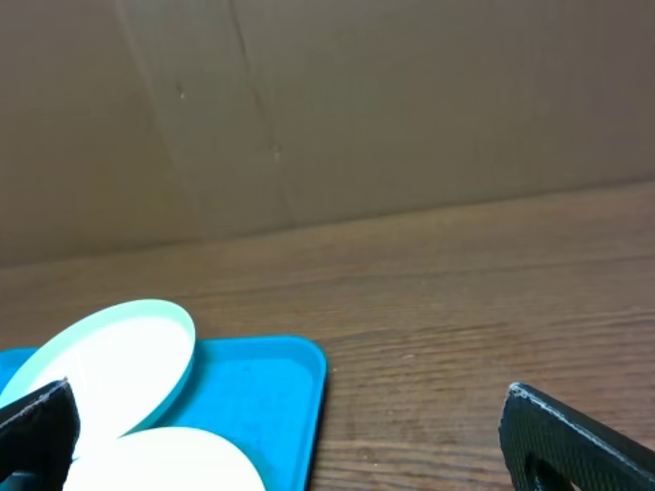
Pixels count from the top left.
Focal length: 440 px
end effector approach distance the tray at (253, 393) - 209 millimeters
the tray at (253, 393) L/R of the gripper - Left
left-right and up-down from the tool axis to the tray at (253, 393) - Left: 29 millimeters / down: 193 millimeters
